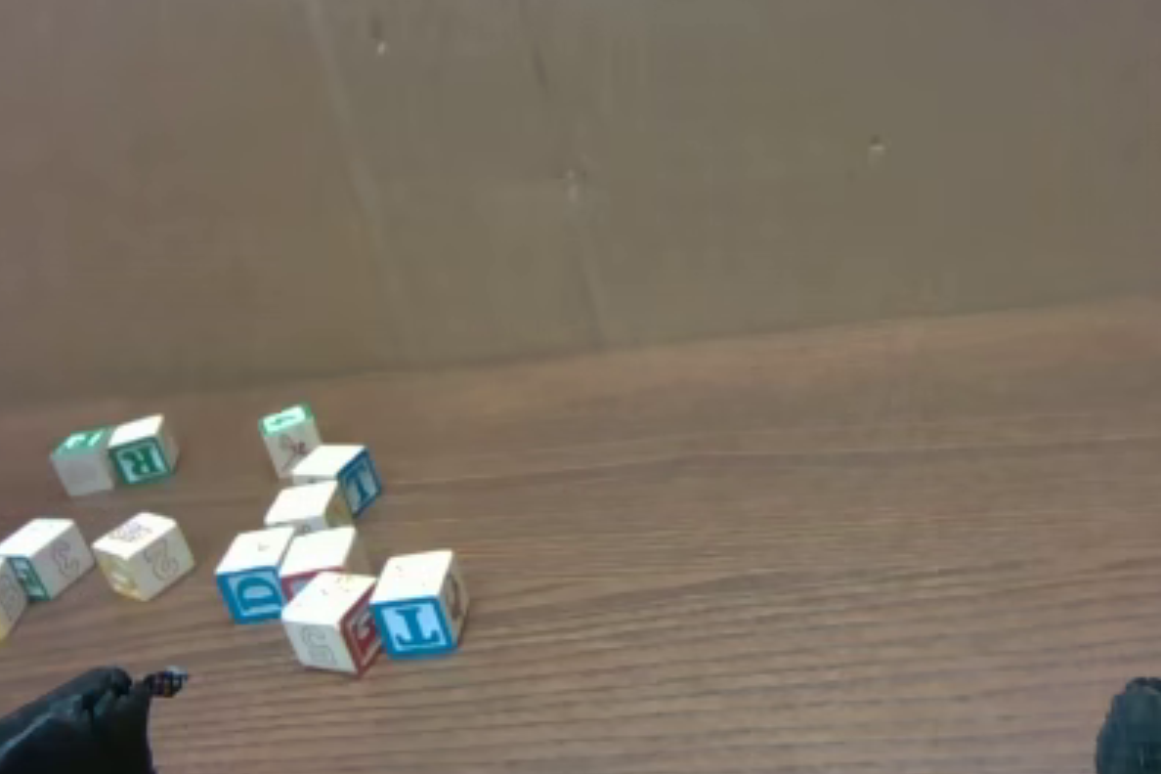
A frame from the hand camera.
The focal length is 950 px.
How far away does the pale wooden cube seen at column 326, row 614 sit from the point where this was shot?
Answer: roughly 386 millimetres
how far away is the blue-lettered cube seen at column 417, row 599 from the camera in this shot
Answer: roughly 385 millimetres
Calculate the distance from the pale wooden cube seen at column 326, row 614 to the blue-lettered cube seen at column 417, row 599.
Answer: roughly 38 millimetres
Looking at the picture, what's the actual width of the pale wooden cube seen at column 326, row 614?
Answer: roughly 35 millimetres
